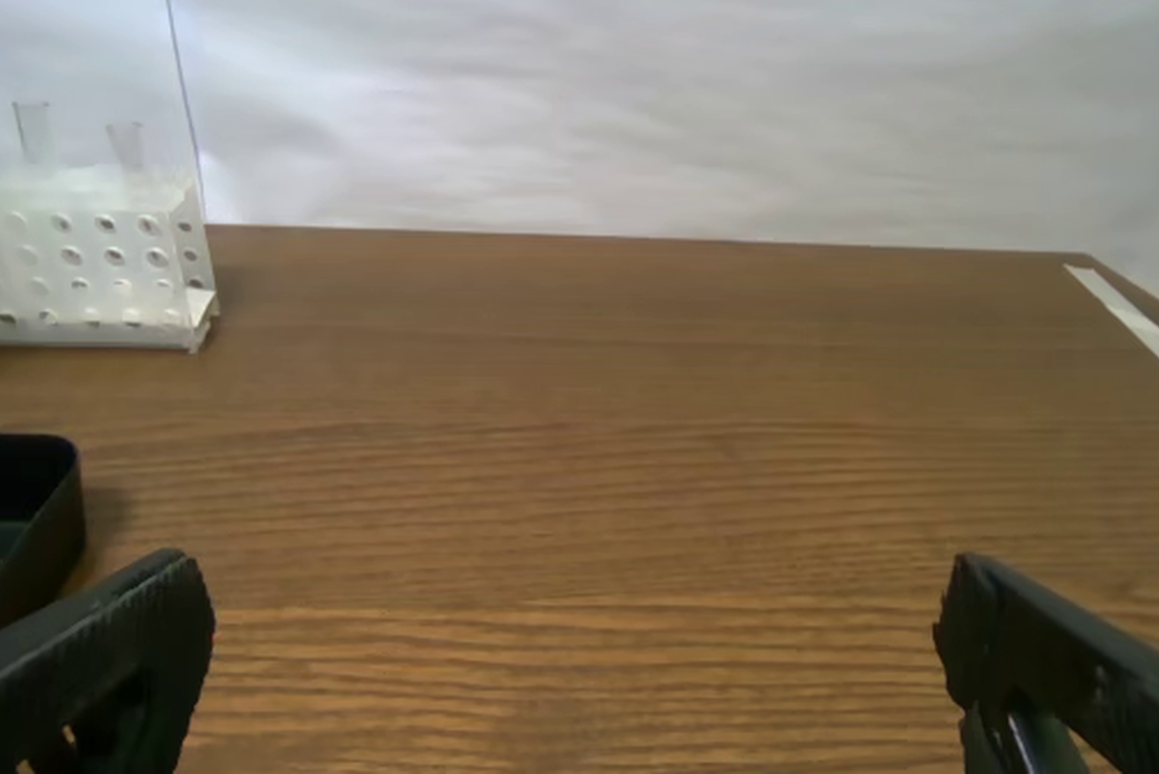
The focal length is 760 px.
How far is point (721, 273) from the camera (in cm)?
59.3
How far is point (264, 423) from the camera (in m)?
0.392
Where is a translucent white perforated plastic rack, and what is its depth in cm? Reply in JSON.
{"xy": [28, 255], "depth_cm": 40.5}
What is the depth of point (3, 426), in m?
0.374
